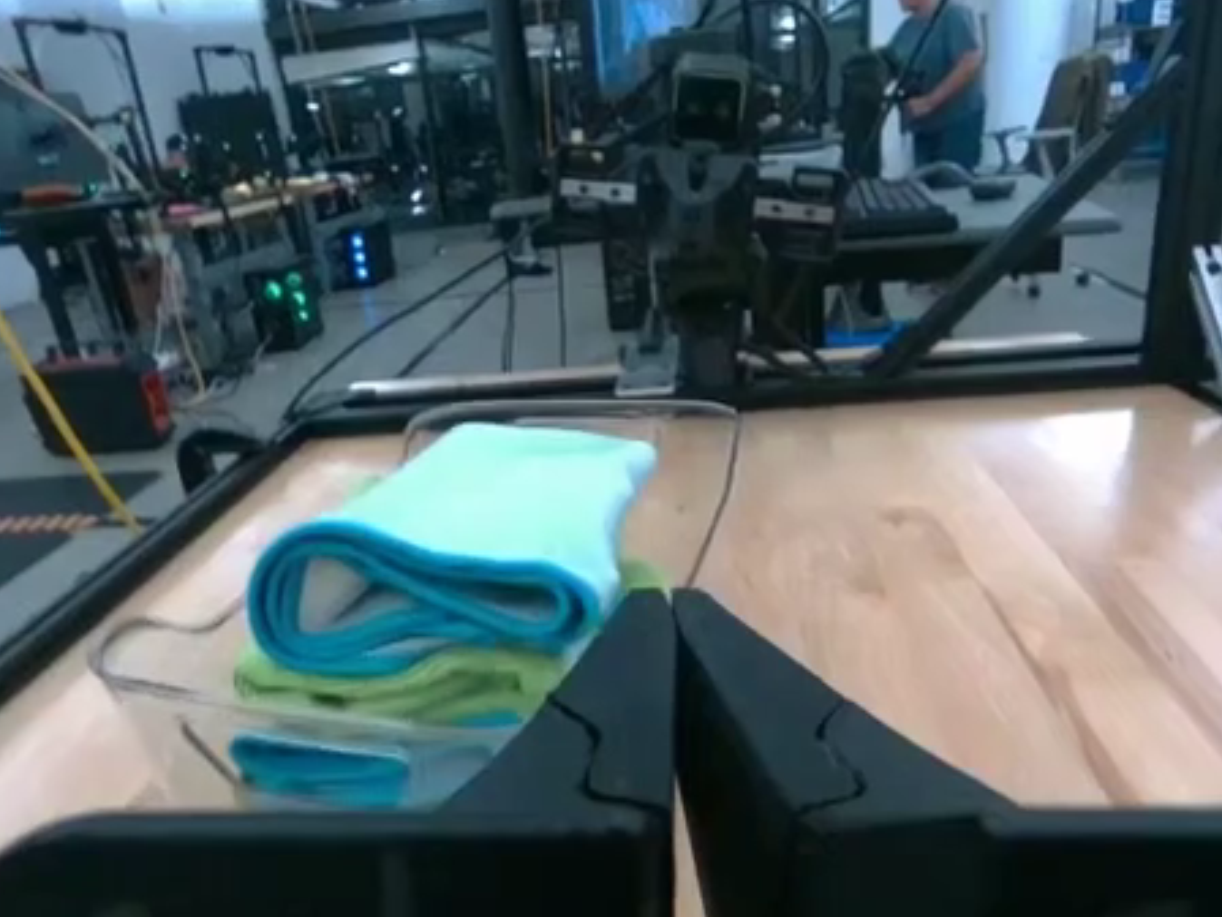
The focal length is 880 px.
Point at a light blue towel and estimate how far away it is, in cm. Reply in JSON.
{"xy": [464, 556], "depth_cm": 24.2}
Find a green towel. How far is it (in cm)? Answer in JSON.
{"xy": [477, 687], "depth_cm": 25.5}
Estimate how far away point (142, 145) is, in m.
4.065
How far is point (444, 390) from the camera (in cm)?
83.0
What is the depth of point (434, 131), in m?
4.593
